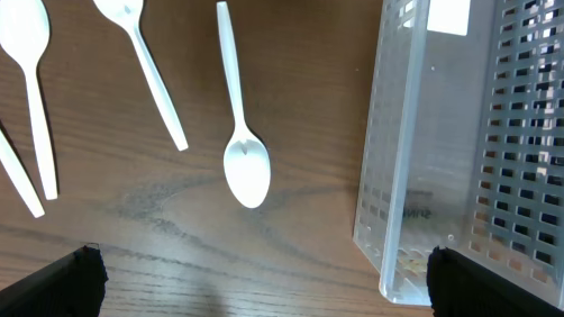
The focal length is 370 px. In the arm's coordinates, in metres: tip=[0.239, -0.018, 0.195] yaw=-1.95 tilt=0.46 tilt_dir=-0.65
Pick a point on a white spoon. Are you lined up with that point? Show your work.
White spoon: pixel (245, 153)
Spot straight below the gripper: (228, 177)
Offset right in the picture ≈ 0.014 m
Offset up in the picture ≈ 0.021 m
Picture right, in the arm's axes = (cos(yaw), sin(yaw)) = (cos(-1.95), sin(-1.95)) = (-0.370, -0.929)
Picture up, in the arm's axes = (-sin(yaw), cos(yaw)) = (0.929, -0.370)
Move = offset right × picture right + offset up × picture up = 0.014 × (-0.370, -0.929) + 0.021 × (0.929, -0.370) = (0.014, -0.021) m
Target = tip + move = (0.239, -0.018) + (0.014, -0.021) = (0.253, -0.039) m
Distance to move = √(0.014² + (-0.021)²) = 0.025 m
Lined up (within 0.02 m)? 0.025 ≥ 0.02, so no
